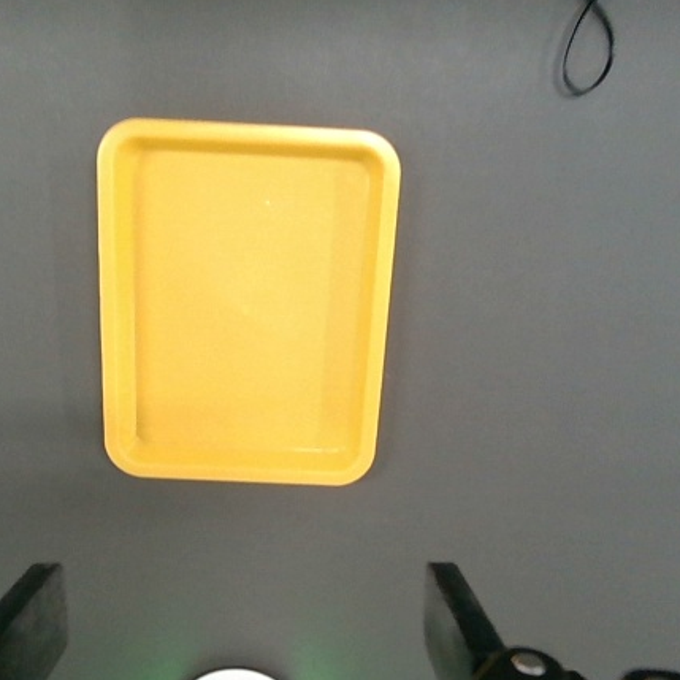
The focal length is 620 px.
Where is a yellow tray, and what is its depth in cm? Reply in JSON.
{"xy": [246, 235], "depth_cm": 57.7}
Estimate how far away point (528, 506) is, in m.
0.651
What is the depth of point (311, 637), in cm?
69.5
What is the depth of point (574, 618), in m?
0.686
